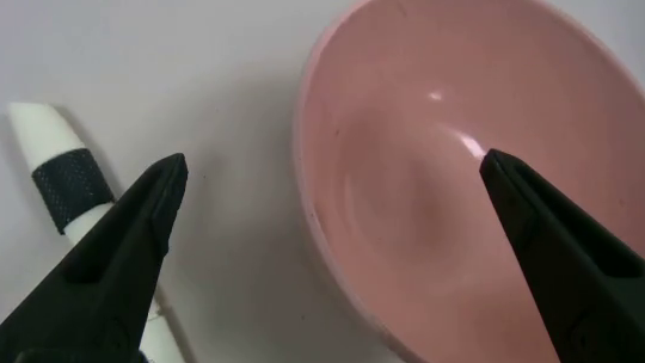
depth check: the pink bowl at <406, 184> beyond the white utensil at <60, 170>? Yes.
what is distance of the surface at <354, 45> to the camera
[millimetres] Maybe 165 millimetres.
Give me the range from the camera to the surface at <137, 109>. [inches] Looks like 7.5 inches.
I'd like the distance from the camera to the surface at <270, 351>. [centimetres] It's about 17.1 centimetres away.
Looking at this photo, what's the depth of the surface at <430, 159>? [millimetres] I'd estimate 215 millimetres.
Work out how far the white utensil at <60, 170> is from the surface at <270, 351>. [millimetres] Approximately 117 millimetres.
